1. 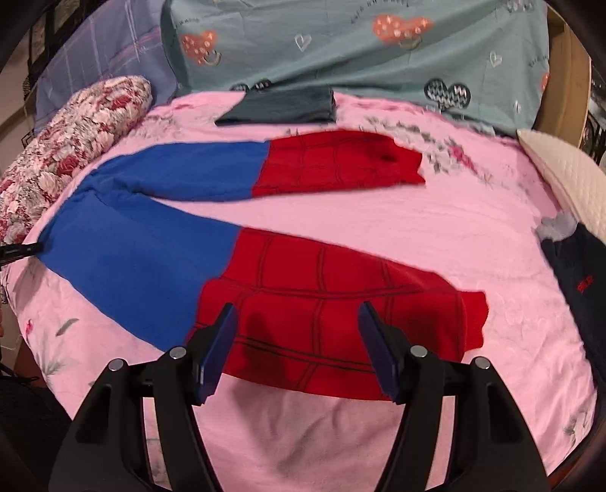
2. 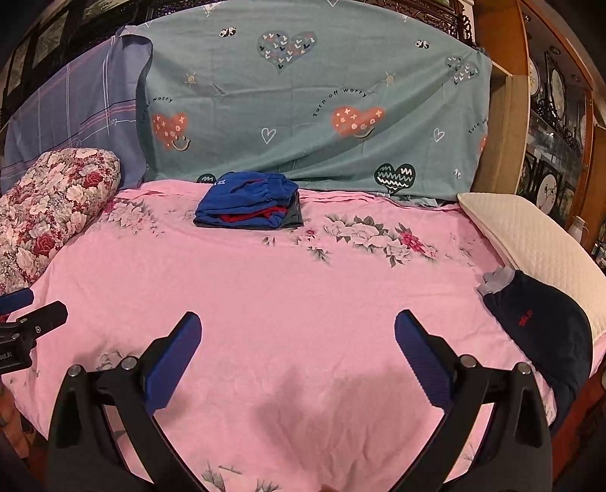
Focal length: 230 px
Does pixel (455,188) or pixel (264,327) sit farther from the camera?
Pixel (455,188)

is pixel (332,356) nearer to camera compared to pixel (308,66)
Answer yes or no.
Yes

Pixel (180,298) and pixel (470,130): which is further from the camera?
Pixel (470,130)

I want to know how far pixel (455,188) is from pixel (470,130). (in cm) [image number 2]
23.1 centimetres

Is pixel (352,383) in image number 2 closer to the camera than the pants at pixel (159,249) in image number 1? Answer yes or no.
No

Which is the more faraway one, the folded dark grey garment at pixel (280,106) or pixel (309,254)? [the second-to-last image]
The folded dark grey garment at pixel (280,106)

